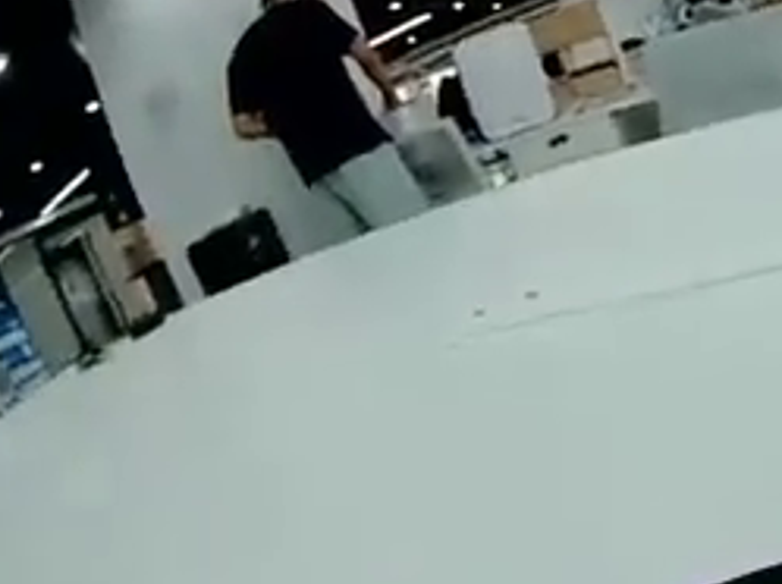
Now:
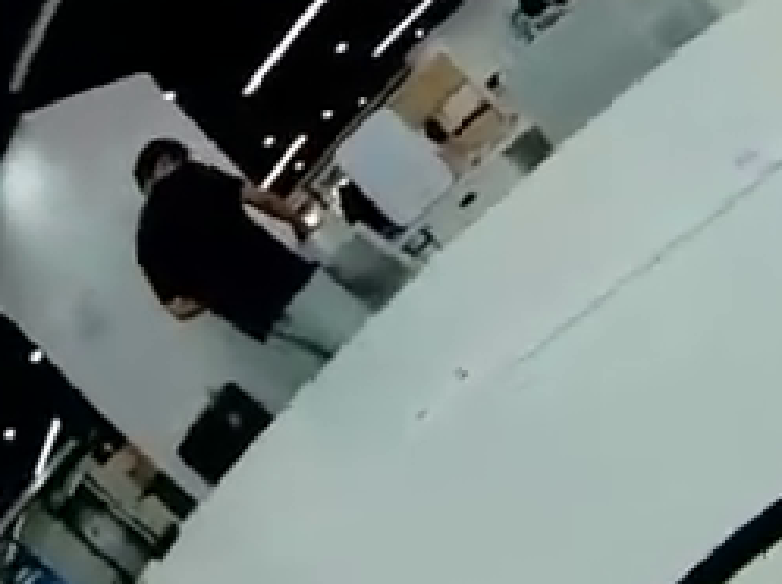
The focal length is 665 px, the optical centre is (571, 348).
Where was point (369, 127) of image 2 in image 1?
[494, 34]
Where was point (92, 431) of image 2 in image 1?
[113, 196]
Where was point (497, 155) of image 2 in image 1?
[604, 113]
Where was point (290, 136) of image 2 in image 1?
[416, 9]
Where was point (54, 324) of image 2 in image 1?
[126, 87]
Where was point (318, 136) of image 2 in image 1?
[442, 21]
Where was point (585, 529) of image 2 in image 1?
[605, 465]
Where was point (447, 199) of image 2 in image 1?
[539, 132]
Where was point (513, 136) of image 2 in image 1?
[626, 102]
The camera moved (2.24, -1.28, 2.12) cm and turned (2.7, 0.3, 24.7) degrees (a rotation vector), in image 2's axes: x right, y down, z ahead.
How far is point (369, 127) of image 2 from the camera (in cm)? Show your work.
In image 1: (494, 34)
Lens distortion: too large to triangulate
Depth by eye: about 223.5 cm
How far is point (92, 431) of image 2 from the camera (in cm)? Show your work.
In image 1: (113, 196)
Lens distortion: too large to triangulate
Depth by eye: about 278.9 cm
